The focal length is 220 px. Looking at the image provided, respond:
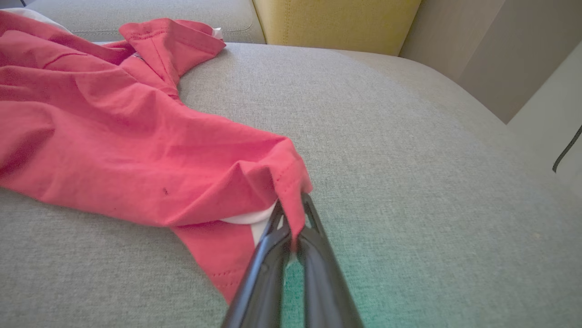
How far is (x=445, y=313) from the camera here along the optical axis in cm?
12.3

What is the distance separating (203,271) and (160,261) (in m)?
0.024

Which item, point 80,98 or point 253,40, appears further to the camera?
point 253,40

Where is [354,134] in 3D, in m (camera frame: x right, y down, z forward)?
(0.058, -0.043, 0.204)

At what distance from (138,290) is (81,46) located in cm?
22.2

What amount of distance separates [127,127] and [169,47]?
0.121 meters

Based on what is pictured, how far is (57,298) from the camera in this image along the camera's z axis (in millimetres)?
102

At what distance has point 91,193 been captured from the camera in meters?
0.122

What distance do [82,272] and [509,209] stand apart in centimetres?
29.3

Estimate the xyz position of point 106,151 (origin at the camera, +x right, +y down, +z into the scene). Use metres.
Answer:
(-0.114, -0.018, 0.135)

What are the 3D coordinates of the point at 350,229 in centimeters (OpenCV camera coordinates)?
(3.9, 3.1, 14.5)

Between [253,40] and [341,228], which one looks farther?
[253,40]

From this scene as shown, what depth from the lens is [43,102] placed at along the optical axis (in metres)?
0.146

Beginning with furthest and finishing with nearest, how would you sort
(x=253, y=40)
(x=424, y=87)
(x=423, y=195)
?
(x=253, y=40)
(x=424, y=87)
(x=423, y=195)

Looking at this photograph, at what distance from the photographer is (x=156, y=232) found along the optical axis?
12.7cm

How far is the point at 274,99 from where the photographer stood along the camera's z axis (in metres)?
0.220

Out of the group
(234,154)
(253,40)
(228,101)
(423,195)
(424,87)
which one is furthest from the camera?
(253,40)

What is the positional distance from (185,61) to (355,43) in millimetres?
405

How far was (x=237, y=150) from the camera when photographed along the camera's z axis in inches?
5.46

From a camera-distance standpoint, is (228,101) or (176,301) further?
(228,101)

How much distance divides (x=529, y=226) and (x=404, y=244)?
4.64 inches

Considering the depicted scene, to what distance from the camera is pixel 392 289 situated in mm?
127

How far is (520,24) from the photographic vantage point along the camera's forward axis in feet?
1.187
